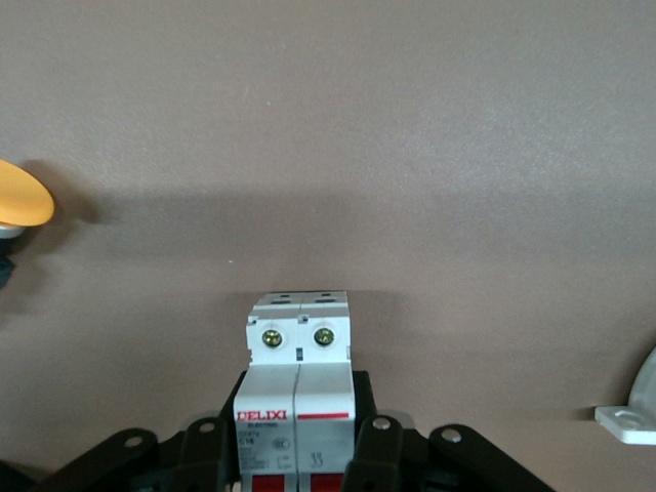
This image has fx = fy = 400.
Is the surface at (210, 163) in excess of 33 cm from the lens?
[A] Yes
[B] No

[B]

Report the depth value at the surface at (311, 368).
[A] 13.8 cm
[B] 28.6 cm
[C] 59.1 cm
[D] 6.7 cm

[A]

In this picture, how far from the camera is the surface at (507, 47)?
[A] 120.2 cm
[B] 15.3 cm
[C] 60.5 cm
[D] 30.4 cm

[B]

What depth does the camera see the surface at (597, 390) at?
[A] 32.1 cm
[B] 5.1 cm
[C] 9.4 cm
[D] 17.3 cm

[D]

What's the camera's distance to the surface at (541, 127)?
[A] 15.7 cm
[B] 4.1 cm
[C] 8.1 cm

[A]

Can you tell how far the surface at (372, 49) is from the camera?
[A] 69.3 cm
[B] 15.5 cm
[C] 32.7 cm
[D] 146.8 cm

[B]

